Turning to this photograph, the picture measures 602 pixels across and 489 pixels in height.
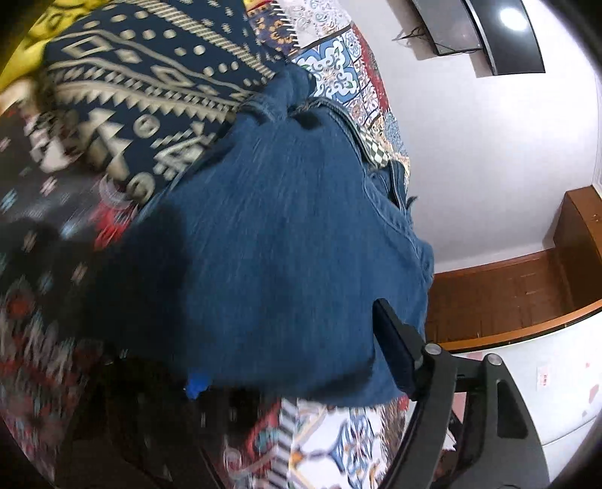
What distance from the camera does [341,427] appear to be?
12.6 centimetres

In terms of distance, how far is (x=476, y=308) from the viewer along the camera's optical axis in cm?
153.8

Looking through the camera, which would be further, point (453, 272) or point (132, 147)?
point (453, 272)

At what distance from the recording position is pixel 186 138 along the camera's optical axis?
88mm

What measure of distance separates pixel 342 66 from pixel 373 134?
16.3 cm

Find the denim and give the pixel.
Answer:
[282,245]

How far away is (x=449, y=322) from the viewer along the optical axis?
161.7 centimetres

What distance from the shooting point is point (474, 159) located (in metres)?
1.132

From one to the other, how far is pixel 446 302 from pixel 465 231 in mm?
657

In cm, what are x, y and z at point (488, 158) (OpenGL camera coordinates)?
(123.7, 55.9, -107.4)

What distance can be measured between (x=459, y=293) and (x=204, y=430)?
2.274 m

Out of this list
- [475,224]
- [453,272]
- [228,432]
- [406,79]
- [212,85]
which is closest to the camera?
[228,432]

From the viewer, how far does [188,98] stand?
0.309 feet

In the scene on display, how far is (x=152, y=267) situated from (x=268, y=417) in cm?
9.2

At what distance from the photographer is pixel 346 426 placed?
0.132m

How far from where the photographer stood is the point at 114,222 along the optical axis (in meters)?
0.069

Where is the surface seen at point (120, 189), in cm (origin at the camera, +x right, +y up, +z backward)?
(-7.4, 2.2, -7.1)

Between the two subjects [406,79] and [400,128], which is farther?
[400,128]
